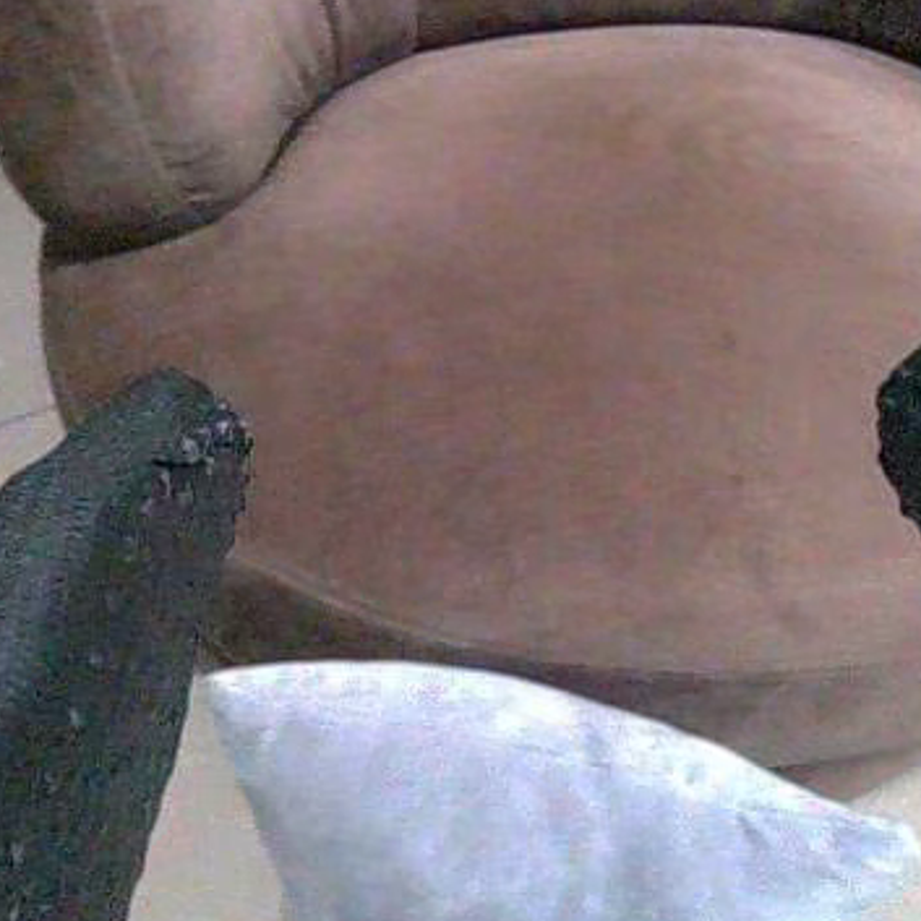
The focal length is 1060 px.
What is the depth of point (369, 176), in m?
0.658
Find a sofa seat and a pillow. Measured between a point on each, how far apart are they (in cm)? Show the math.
Sofa seat: pixel (692, 296), depth ≈ 57.0 cm
Pillow: pixel (538, 849), depth ≈ 41.9 cm
Difference across the image ≈ 24.4 cm
Depth difference = 57.0 - 41.9 = 15.1 cm
Total distance = sqrt(difference across the image^2 + depth difference^2) = sqrt(24.4^2 + 15.1^2) = 28.7 cm
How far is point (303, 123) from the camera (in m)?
0.718
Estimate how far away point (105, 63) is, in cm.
53.7
